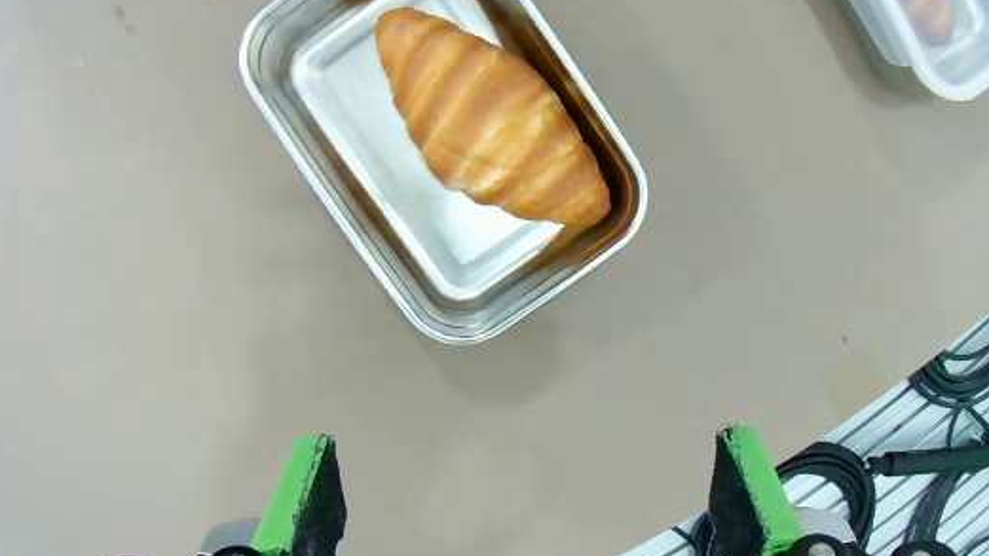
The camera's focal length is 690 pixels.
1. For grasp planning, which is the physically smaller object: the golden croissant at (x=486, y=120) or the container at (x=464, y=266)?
The golden croissant
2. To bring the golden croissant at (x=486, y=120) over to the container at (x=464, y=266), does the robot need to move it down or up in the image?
Down
